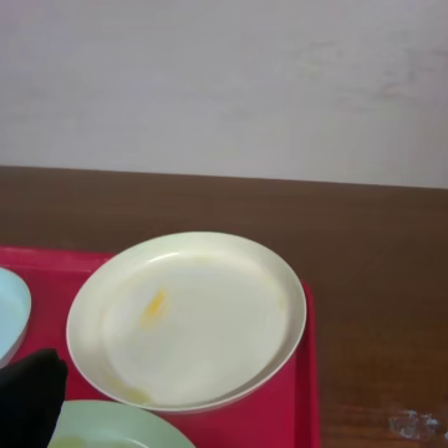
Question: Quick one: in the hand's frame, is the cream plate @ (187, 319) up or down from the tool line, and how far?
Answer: Move the gripper 14.3 centimeters down.

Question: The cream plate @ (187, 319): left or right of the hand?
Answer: For the cream plate @ (187, 319), it's left.

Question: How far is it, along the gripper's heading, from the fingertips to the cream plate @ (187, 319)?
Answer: Approximately 20.2 centimeters.

